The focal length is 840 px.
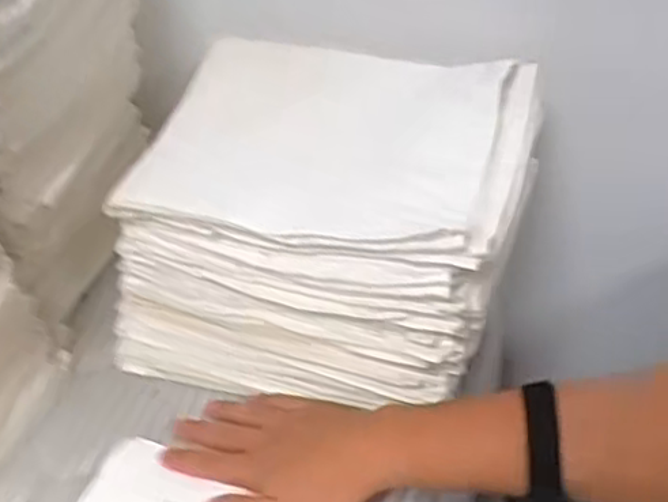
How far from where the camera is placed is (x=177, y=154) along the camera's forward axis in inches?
25.42

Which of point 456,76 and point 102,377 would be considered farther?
point 102,377

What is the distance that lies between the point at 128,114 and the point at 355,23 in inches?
12.29

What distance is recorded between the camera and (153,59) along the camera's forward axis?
2.468 feet

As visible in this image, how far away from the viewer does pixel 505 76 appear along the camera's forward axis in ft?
2.05

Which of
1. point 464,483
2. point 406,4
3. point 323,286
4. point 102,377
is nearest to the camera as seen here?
point 464,483

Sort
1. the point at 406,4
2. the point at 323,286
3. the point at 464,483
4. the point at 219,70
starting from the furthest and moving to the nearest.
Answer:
the point at 406,4 > the point at 219,70 > the point at 323,286 > the point at 464,483

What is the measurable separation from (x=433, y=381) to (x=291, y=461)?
114 mm

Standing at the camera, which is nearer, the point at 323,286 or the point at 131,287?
the point at 323,286

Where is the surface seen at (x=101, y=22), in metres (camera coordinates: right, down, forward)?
(-0.191, -0.188, 0.693)

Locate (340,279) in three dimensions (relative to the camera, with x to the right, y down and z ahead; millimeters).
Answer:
(5, 19, 568)

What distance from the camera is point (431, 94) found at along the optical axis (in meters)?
0.62

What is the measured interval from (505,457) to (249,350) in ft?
0.73

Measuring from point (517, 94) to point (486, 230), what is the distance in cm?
14.3

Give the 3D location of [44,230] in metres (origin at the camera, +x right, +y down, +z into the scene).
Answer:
(-0.229, -0.016, 0.666)

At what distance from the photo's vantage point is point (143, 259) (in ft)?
2.09

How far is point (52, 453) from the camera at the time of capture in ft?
2.16

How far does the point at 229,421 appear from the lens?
652 mm

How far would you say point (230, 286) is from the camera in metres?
0.62

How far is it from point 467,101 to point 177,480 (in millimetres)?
352

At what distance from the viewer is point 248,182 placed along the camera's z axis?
0.63 m

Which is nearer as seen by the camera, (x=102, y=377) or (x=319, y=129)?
(x=319, y=129)

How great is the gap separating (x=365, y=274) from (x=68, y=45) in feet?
1.05
